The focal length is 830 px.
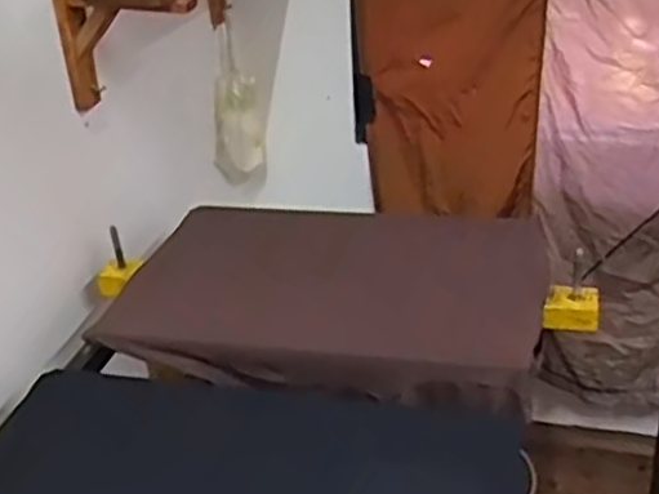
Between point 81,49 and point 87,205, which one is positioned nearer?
point 81,49

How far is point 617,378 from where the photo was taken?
1943 mm

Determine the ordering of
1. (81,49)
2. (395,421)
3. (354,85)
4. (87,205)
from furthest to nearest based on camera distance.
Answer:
(354,85)
(87,205)
(81,49)
(395,421)

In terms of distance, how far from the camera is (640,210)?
1759 mm

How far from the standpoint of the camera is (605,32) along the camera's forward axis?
158.8 centimetres

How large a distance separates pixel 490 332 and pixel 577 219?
0.476 m

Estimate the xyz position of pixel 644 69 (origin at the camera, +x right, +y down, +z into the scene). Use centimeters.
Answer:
(61.2, -34.6, 158.9)

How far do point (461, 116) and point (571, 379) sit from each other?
69.3cm

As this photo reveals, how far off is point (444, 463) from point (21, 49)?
0.838m

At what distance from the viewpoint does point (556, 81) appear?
1628 mm

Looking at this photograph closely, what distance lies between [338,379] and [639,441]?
1.297 m

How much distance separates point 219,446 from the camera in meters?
0.897

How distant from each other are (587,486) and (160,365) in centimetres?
132.1

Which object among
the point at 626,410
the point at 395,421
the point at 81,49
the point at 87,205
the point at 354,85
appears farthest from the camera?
the point at 626,410

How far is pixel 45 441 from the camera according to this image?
0.802m

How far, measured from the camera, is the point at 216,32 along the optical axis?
1.835 m

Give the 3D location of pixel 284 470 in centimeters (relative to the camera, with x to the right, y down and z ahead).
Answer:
(-4.9, 24.1, 90.8)

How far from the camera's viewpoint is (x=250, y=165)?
1.938m

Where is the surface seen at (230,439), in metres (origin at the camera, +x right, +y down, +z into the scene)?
(-0.107, 0.208, 0.912)

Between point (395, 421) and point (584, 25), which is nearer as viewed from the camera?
point (395, 421)

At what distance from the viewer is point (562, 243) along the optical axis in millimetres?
1821

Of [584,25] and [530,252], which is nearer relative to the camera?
[530,252]

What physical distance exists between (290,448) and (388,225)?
1.765 ft
